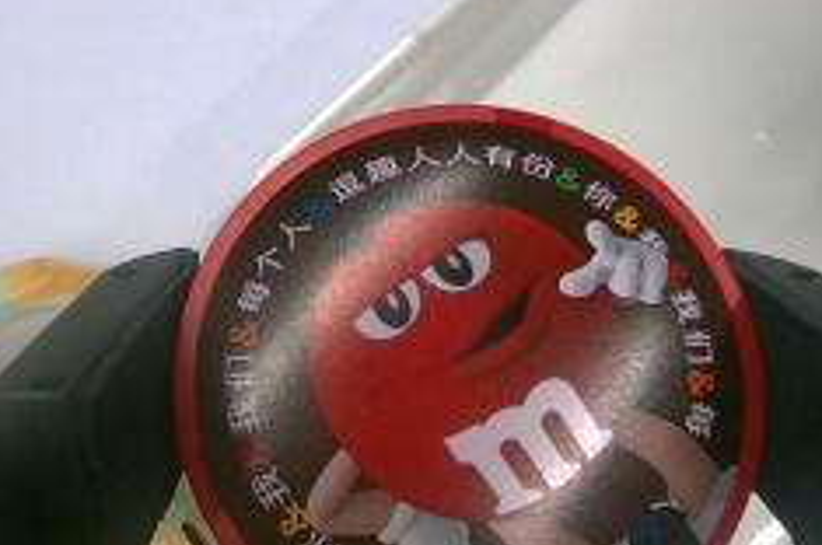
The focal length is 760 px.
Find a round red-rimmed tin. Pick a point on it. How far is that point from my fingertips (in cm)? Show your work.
Where the fingertips would meet: pixel (470, 335), depth ≈ 11.2 cm
Round red-rimmed tin: pixel (470, 368), depth ≈ 8.7 cm
Ahead = object depth - fingertip depth = 8.7 - 11.2 = -2.5 cm
Right of the fingertips ≈ -0.2 cm
Down from the fingertips ≈ 0.3 cm
Total distance = √(ahead² + right² + down²) = √((-2.5)² + (-0.2)² + 0.3²) = 2.5 cm
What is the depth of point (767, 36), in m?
0.28
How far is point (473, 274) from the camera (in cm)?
8.9
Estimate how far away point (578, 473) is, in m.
0.09
